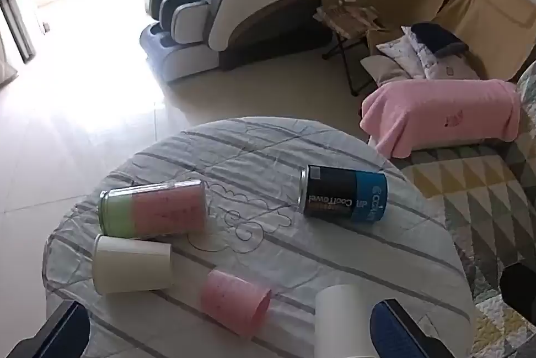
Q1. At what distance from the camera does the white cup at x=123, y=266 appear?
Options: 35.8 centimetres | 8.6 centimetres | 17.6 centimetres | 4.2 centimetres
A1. 35.8 centimetres

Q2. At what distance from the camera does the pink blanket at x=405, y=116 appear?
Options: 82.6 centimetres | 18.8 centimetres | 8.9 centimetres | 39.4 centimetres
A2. 82.6 centimetres

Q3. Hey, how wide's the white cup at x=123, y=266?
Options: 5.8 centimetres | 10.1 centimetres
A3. 5.8 centimetres

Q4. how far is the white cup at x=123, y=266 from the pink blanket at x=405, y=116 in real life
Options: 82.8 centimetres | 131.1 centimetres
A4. 82.8 centimetres

